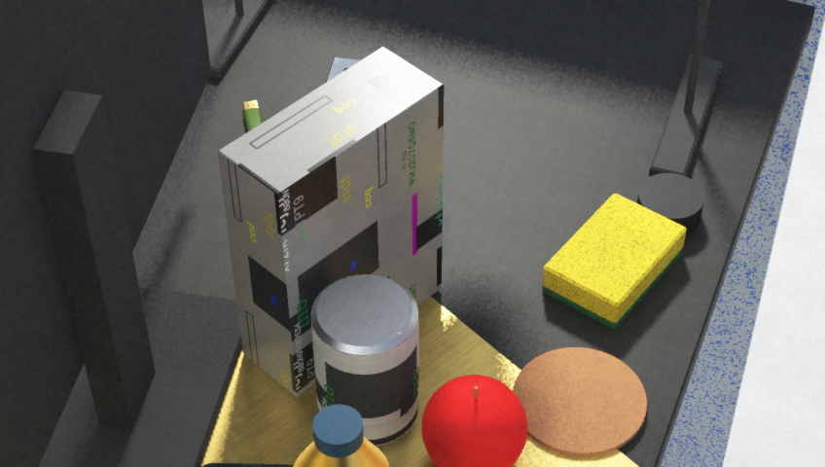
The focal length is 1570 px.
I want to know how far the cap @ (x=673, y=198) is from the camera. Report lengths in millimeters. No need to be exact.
approximately 1281 mm
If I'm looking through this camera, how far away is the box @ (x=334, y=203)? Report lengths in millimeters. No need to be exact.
approximately 1068 mm
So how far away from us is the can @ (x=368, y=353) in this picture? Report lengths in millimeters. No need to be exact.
approximately 1055 mm
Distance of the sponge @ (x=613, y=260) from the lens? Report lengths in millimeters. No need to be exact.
approximately 1224 mm
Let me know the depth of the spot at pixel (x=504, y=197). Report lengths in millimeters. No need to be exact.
approximately 1315 mm
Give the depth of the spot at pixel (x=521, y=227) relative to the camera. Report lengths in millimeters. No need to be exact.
approximately 1291 mm
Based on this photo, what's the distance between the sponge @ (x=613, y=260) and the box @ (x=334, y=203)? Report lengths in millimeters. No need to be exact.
approximately 265 mm
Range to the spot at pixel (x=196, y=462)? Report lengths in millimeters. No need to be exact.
approximately 1112 mm
